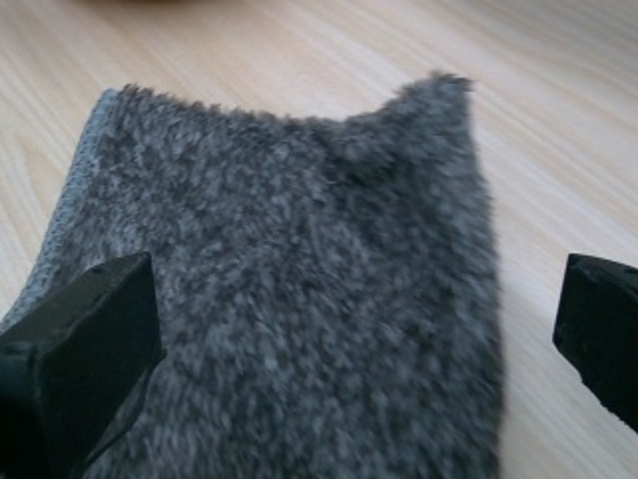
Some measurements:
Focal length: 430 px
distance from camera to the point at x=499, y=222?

6.1 in

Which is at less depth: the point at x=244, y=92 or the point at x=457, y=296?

The point at x=457, y=296

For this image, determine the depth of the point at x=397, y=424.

4.6 in

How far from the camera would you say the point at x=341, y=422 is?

4.6 in

